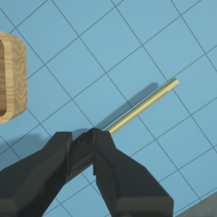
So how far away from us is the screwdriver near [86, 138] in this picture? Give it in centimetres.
It's 13.9 cm away.
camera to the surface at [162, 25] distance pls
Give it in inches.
I'd estimate 5.6 in.
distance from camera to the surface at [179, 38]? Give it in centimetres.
Roughly 14.4 cm from the viewpoint.
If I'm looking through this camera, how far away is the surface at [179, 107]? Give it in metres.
About 0.155 m from the camera.
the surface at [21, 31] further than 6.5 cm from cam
yes
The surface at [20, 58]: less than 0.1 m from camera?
no
